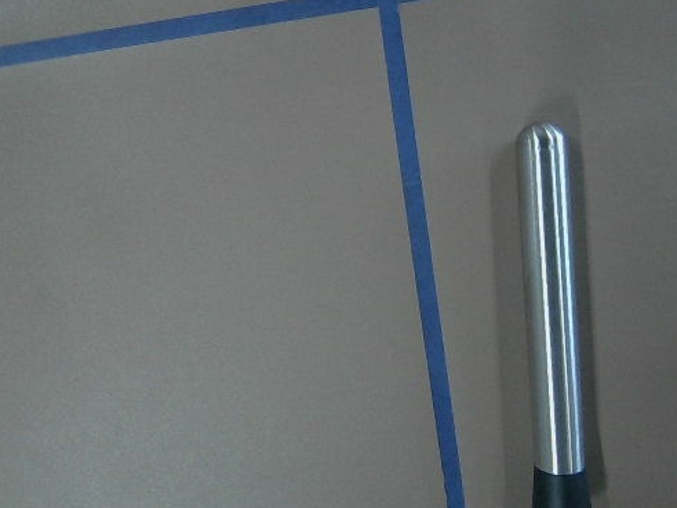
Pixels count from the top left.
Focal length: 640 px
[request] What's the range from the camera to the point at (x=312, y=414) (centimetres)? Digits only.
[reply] 34.6
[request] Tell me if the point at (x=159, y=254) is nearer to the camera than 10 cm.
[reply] no
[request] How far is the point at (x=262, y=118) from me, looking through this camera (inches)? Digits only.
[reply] 12.8
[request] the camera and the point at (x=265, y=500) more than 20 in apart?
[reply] no
